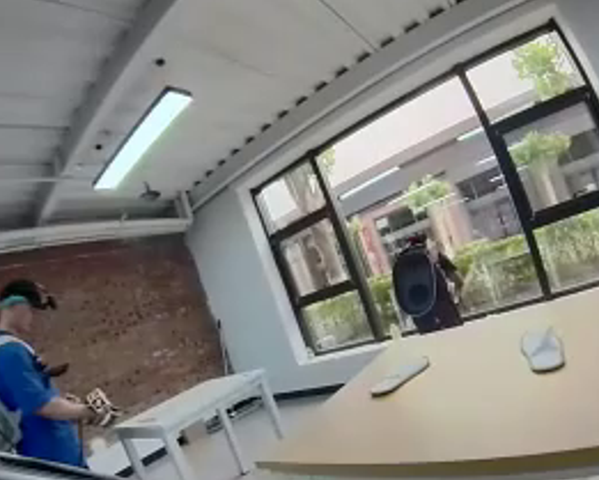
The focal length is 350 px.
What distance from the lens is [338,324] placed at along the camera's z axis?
3652mm

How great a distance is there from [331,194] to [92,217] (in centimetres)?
262.7

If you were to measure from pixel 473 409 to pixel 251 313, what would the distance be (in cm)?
352.3

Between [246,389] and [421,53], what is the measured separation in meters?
2.858

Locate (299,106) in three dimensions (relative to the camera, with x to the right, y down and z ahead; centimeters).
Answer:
(0.2, -126.3, 328.5)

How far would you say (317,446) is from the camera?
668 millimetres

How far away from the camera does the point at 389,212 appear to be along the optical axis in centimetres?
335.2

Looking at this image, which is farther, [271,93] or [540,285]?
[271,93]

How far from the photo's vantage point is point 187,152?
11.116ft

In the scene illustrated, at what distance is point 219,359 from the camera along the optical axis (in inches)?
160.81

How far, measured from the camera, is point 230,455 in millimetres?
2469

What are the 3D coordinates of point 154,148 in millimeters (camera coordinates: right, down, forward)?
(-1295, -866, 3053)

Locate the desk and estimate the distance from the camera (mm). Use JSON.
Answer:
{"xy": [574, 396], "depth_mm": 469}

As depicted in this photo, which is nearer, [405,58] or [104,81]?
[104,81]

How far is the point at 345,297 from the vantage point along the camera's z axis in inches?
141.17

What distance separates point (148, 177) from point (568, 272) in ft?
13.131

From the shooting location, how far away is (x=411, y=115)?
3.165 meters

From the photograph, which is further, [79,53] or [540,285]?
[540,285]
